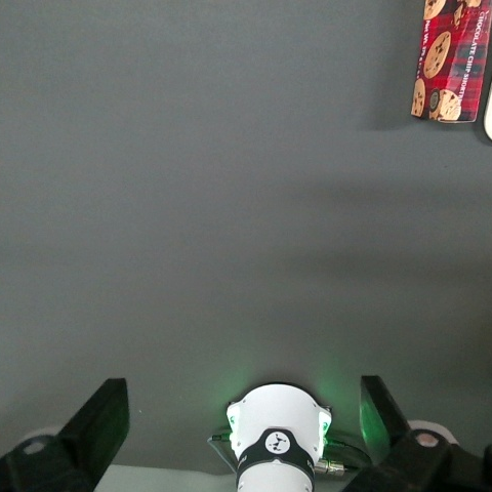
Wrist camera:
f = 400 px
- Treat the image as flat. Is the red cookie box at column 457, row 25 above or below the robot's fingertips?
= above
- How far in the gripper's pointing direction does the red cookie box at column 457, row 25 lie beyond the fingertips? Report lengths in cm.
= 27.3
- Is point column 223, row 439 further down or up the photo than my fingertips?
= down
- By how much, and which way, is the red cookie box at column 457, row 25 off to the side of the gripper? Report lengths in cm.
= right by 20.1
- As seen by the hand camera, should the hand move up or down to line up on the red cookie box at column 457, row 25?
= up
